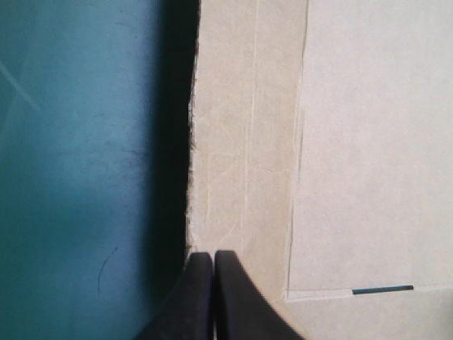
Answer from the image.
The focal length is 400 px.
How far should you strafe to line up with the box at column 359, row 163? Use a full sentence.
Compared with the fingertips, the box at column 359, row 163 sits off to the side by 10.4 cm to the right.
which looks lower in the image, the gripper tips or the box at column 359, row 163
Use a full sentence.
The gripper tips are lower in the image.
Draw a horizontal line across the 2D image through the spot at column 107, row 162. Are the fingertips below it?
Yes.
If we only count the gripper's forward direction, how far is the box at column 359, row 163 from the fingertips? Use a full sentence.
In the gripper's forward direction, the gap from the tips to the box at column 359, row 163 measures 16.3 cm.
